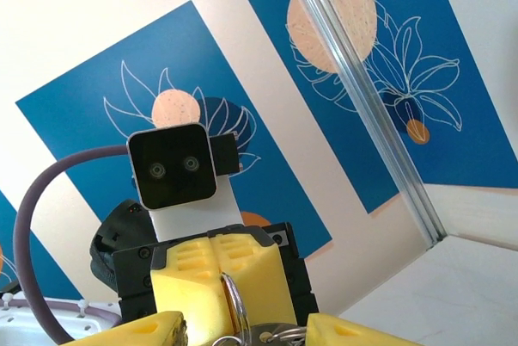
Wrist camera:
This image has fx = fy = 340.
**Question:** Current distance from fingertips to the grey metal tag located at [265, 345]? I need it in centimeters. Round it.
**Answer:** 2 centimeters.

